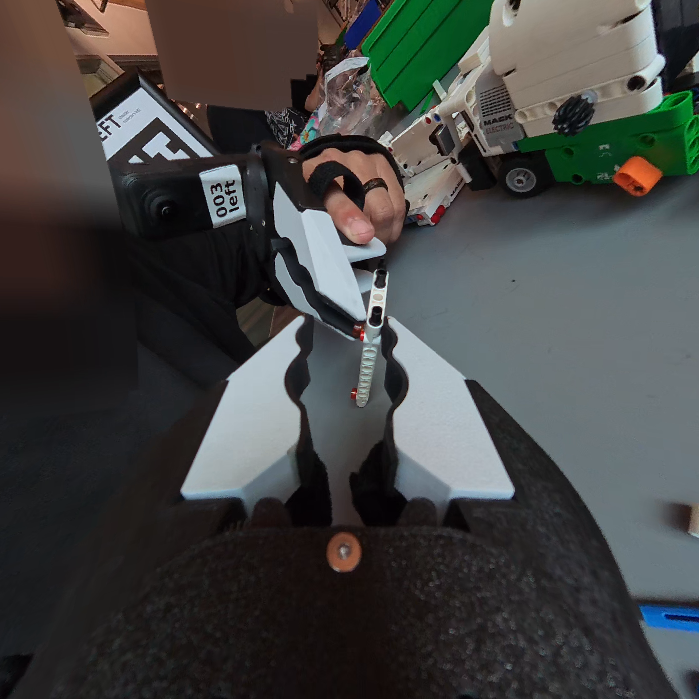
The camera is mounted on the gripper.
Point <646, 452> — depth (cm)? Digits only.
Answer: 9.6
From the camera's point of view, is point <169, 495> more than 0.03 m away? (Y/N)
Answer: Y.
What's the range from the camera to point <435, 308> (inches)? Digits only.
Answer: 8.0
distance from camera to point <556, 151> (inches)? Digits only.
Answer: 5.8
